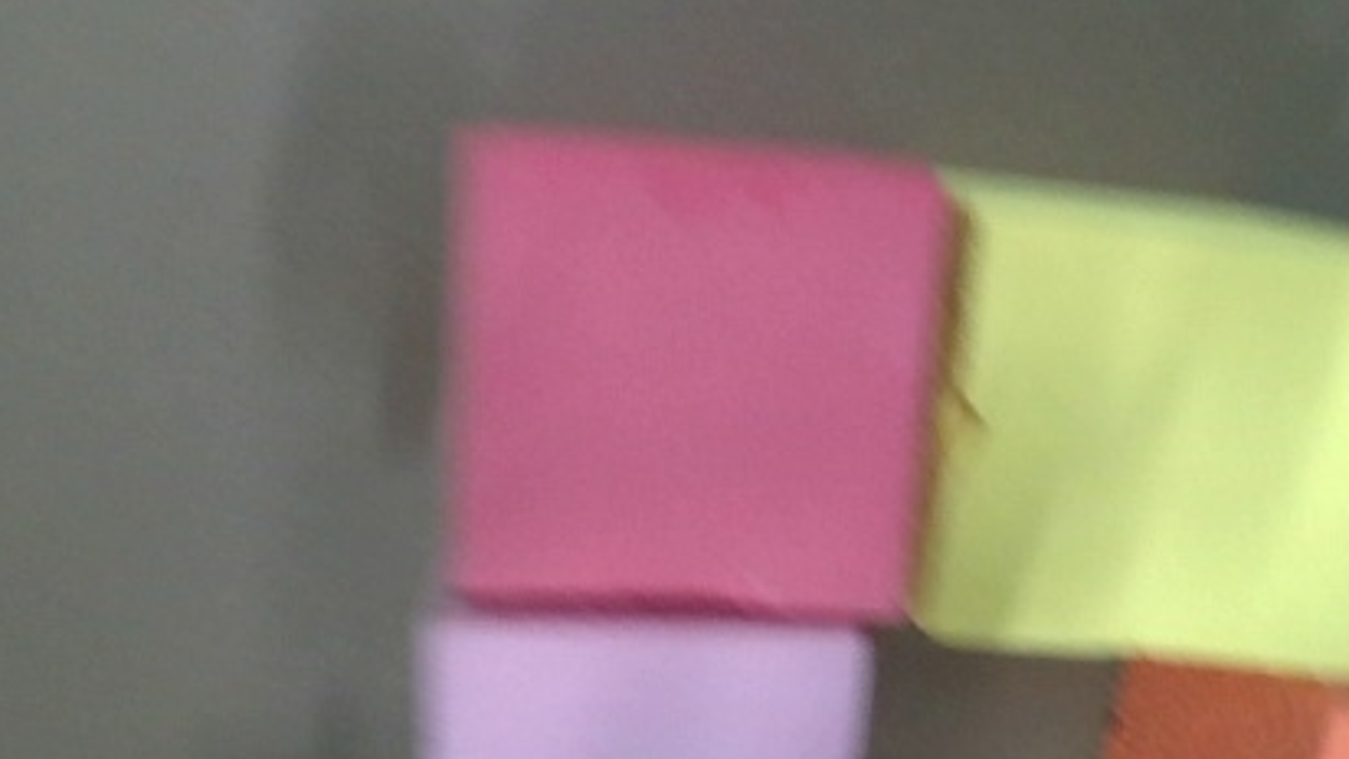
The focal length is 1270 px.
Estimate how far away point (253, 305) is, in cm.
21.7
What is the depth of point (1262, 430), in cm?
16.1
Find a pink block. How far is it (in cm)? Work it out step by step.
Position in the image: (695, 328)
Edge pixels: (453, 365), (931, 387)
Apparent size = sqrt((931 - 453)^2 + (387 - 365)^2) = 479 px
Physical size: about 6.0 cm
Distance from the camera = focal length * physical size / apparent size = 1270 * 6.0 / 479 = 15.9 cm
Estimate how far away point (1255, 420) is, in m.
0.161
